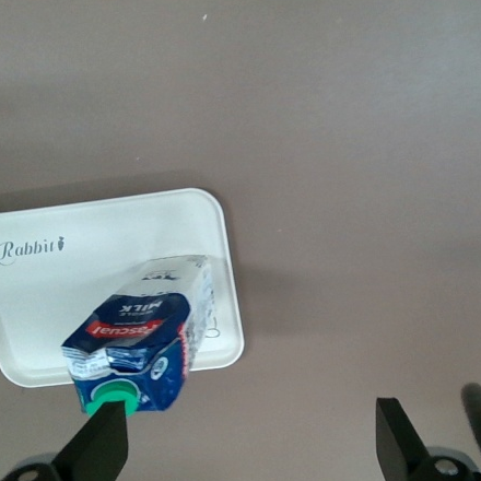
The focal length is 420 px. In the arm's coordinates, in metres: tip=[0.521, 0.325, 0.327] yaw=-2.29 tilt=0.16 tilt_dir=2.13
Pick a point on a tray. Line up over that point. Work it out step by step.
Tray: pixel (58, 283)
Spot straight below the gripper: (280, 229)
Gap right in the picture ~ -0.258 m
Gap up in the picture ~ -0.062 m
Picture right, in the arm's axes = (cos(yaw), sin(yaw)) = (cos(-2.29), sin(-2.29)) = (-0.659, -0.752)
Picture up, in the arm's axes = (-sin(yaw), cos(yaw)) = (0.752, -0.659)
Move = gap right * picture right + gap up * picture up = -0.258 * (-0.659, -0.752) + (-0.062) * (0.752, -0.659) = (0.123, 0.235) m
Target = tip + move = (0.521, 0.325) + (0.123, 0.235) = (0.644, 0.560) m
Distance to move = sqrt(0.123**2 + 0.235**2) = 0.265 m
Lined up already (within 0.02 m)? 0.265 >= 0.02, so no
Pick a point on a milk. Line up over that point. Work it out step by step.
Milk: pixel (140, 338)
Spot straight below the gripper: (280, 229)
Gap right in the picture ~ -0.098 m
Gap up in the picture ~ -0.043 m
Picture right, in the arm's axes = (cos(yaw), sin(yaw)) = (cos(-2.29), sin(-2.29)) = (-0.659, -0.752)
Picture up, in the arm's axes = (-sin(yaw), cos(yaw)) = (0.752, -0.659)
Move = gap right * picture right + gap up * picture up = -0.098 * (-0.659, -0.752) + (-0.043) * (0.752, -0.659) = (0.032, 0.102) m
Target = tip + move = (0.521, 0.325) + (0.032, 0.102) = (0.553, 0.427) m
Distance to move = sqrt(0.032**2 + 0.102**2) = 0.107 m
Lined up already (within 0.02 m)? 0.107 >= 0.02, so no
